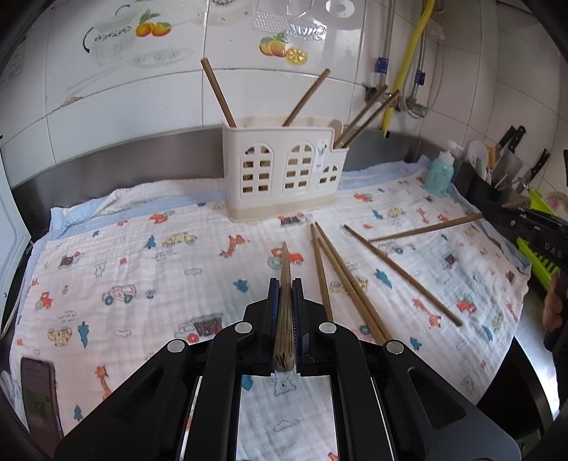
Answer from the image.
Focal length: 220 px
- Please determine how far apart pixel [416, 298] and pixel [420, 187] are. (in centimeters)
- 39.7 centimetres.
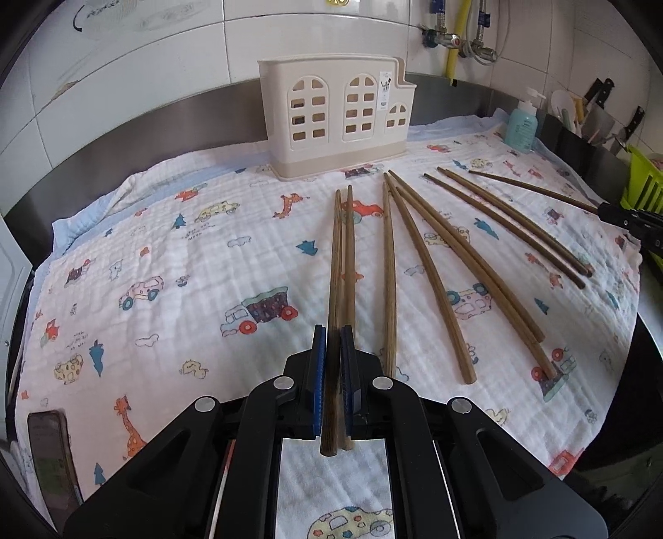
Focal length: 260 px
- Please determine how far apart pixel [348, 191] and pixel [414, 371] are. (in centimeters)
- 18.7 centimetres.
